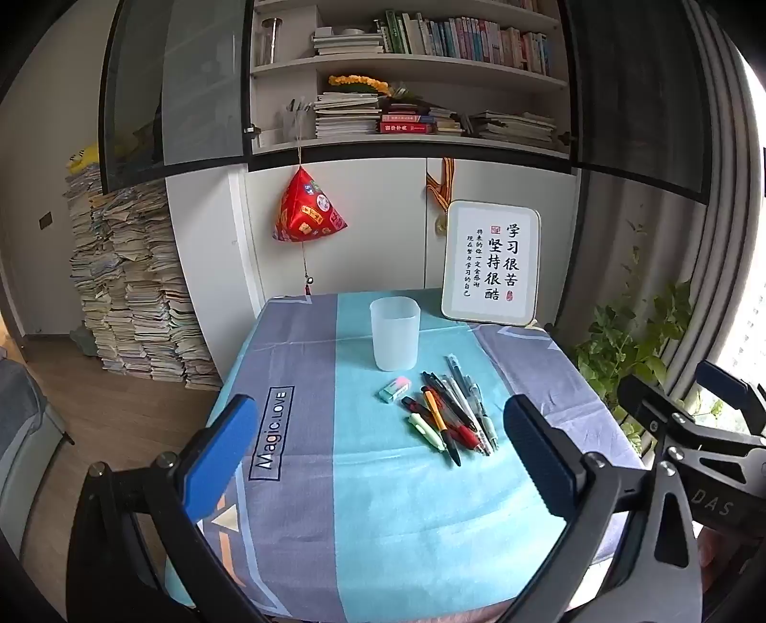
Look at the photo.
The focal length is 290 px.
Input: What would the translucent white plastic pen cup at (400, 349) measure tip to tip?
Output: about 111 mm
Input: Can I get the width of the translucent white plastic pen cup at (400, 349)?
Output: about 66 mm
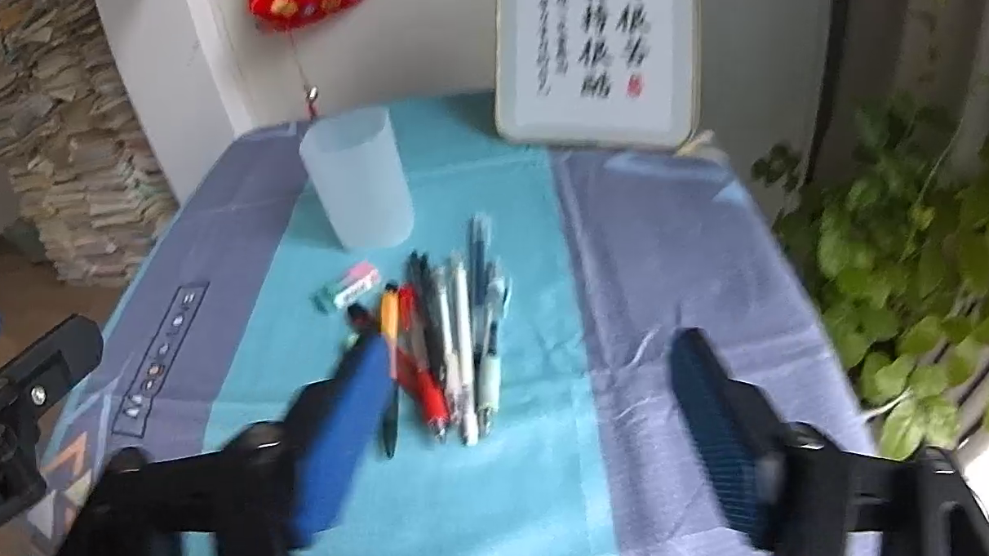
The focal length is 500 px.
Input: What would the frosted cup measure tip to tip?
Output: about 109 mm
